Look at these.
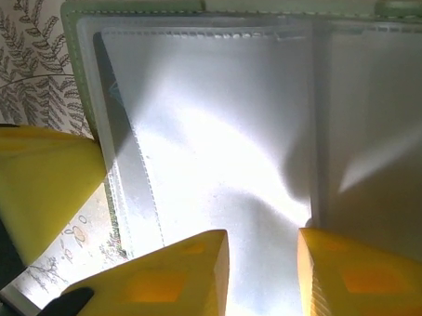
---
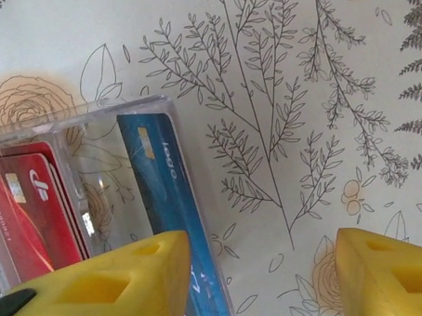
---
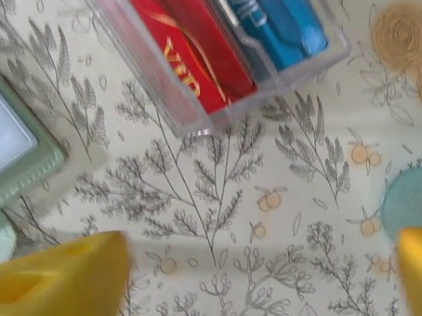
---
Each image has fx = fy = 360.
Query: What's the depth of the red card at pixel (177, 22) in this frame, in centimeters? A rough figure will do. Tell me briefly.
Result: About 16 cm from the camera.
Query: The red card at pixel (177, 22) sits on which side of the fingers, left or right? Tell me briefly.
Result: Should be left.
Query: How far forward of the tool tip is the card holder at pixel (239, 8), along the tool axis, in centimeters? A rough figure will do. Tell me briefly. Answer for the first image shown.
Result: Around 2 cm to go.
